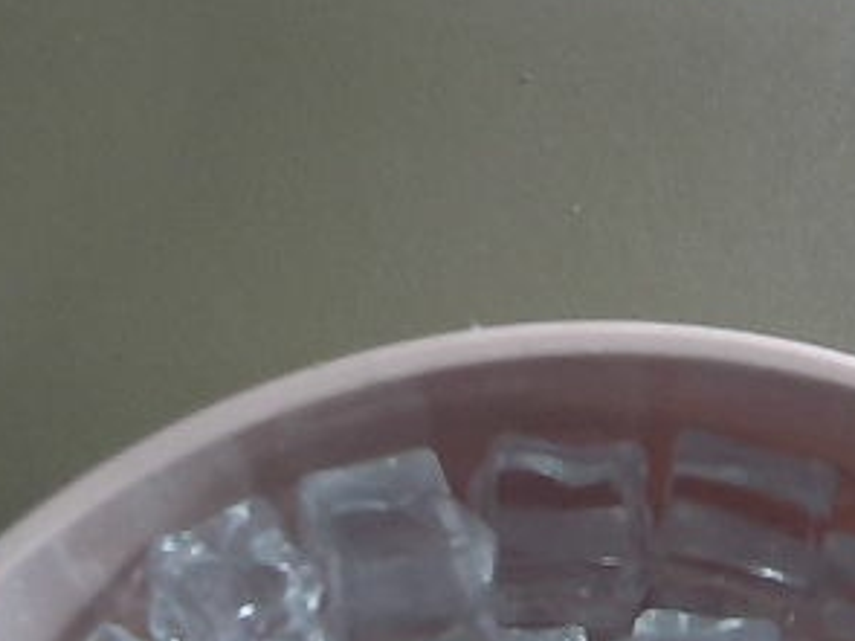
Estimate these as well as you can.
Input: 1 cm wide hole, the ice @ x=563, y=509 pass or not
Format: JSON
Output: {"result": false}
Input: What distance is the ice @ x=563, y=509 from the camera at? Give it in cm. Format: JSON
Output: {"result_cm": 19}
